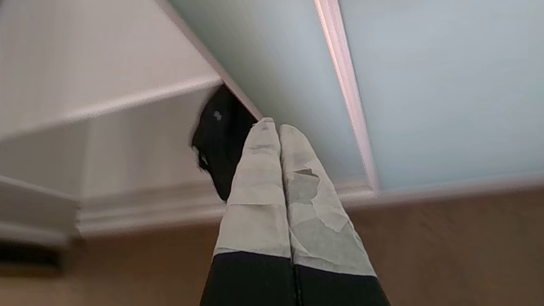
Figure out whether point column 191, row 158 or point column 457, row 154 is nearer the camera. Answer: Point column 457, row 154.
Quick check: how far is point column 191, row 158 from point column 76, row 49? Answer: About 47.1 centimeters.
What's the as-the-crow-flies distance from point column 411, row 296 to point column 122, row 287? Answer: About 79.8 centimeters.
